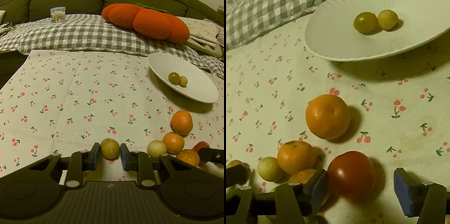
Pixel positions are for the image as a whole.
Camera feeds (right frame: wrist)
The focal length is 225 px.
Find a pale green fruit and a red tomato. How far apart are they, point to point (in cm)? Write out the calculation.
Pale green fruit: at (269, 169), depth: about 19.3 cm
Red tomato: at (351, 173), depth: about 15.8 cm
Offset across the image: about 7.9 cm
Depth offset = 19.3 - 15.8 = 3.5 cm
Total distance = sqrt(offset across the image^2 + depth offset^2) = sqrt(7.9^2 + 3.5^2) = 8.6 cm
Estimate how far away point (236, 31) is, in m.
0.424
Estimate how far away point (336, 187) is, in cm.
16.2
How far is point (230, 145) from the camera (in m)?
0.271
